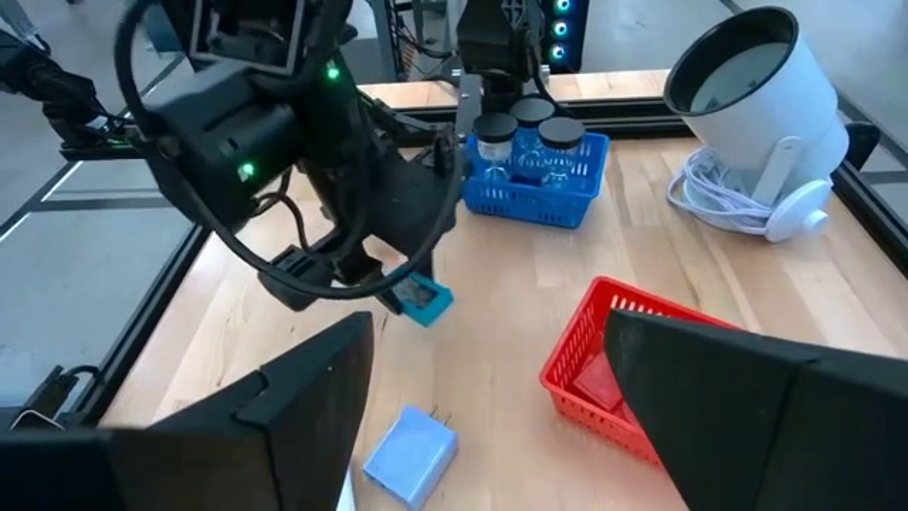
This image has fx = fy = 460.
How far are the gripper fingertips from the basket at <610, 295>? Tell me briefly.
Close to 29.8cm.

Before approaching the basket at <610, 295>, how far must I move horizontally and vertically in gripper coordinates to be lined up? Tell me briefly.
You'd move 12.0cm right and 11.1cm down.

